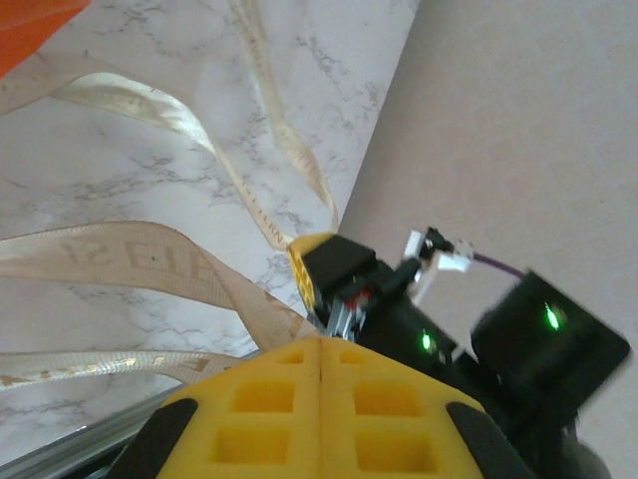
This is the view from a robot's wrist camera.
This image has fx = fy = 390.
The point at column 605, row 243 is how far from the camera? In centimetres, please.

44.0

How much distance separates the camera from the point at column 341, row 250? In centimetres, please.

29.8

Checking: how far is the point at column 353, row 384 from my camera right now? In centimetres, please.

7.0

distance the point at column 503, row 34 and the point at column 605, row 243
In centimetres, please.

27.9

